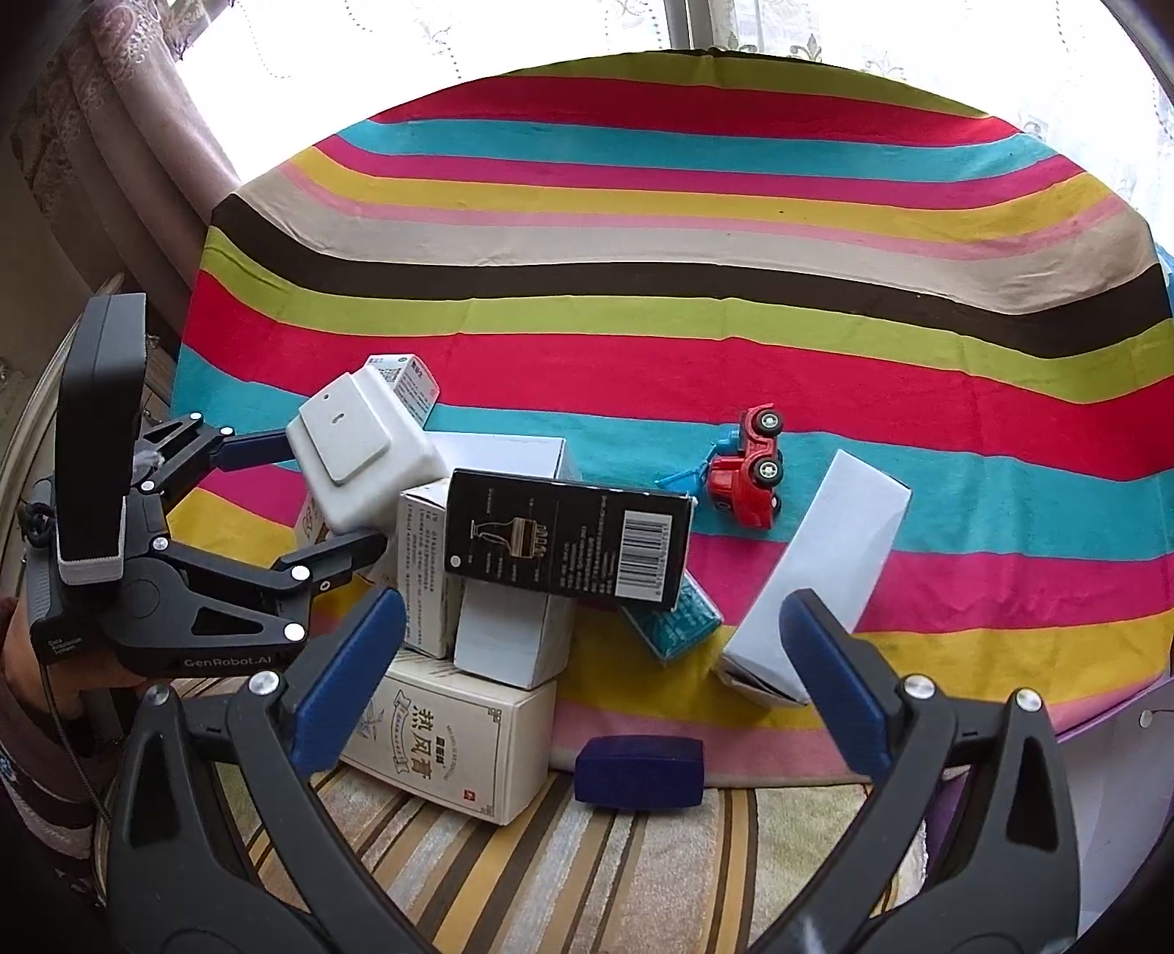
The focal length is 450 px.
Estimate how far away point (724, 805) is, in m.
0.14
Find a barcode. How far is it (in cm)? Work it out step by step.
Location: (643, 557)
Edges: (619, 553), (667, 559)
Size in the image = √((667 - 619)² + (559 - 553)²) = 48 px
True size ≈ 1.5 cm
Depth = focal length × true size / size in the image = 450 × 1.5 / 48 = 14.1 cm
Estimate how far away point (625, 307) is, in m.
0.30
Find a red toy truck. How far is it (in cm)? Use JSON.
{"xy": [749, 470], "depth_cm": 18.6}
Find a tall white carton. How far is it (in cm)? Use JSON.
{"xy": [822, 574], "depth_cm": 12.7}
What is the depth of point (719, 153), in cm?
39.4
